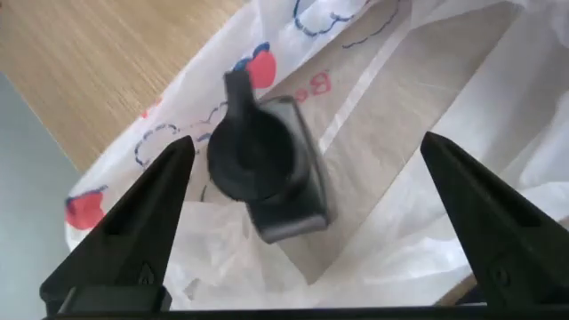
Query: Who's closer to the camera, the spot at [140, 17] or the spot at [285, 265]?
Result: The spot at [285, 265]
Query: Who's closer to the camera, the spot at [131, 54] or the spot at [268, 63]?
Result: The spot at [268, 63]
Query: Who's closer to the camera, the spot at [122, 178] or the spot at [289, 171]?
Result: The spot at [289, 171]
